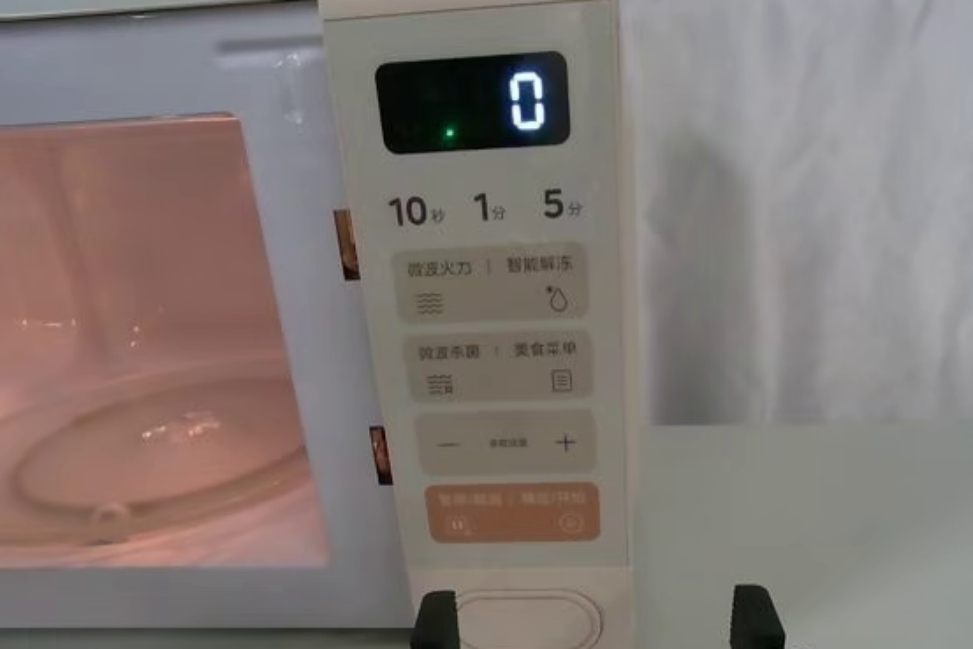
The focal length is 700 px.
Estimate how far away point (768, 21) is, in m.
0.480
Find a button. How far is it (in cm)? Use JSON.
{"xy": [523, 621], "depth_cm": 25.3}
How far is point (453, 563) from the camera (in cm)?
24.5
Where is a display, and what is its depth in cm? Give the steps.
Position in the image: (472, 101)
Edge pixels: (379, 110), (568, 96)
Size in pixels = sqrt((568 - 379)^2 + (110 - 96)^2) = 190 px
Physical size: about 5.3 cm
Distance = focal length * physical size / size in pixels = 700 * 5.3 / 190 = 19.5 cm
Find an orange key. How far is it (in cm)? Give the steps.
Position in the image: (514, 516)
Edge pixels: (428, 514), (599, 511)
Size in pixels = sqrt((599 - 428)^2 + (514 - 511)^2) = 171 px
Physical size: about 5.8 cm
Distance = focal length * physical size / size in pixels = 700 * 5.8 / 171 = 23.7 cm
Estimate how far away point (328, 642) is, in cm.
30.4
